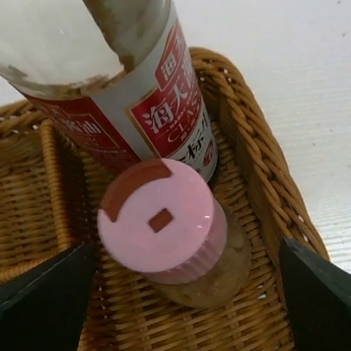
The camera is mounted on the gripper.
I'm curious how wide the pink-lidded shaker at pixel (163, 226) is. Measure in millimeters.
40 millimeters
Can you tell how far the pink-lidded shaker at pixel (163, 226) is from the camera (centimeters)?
15.0 centimeters
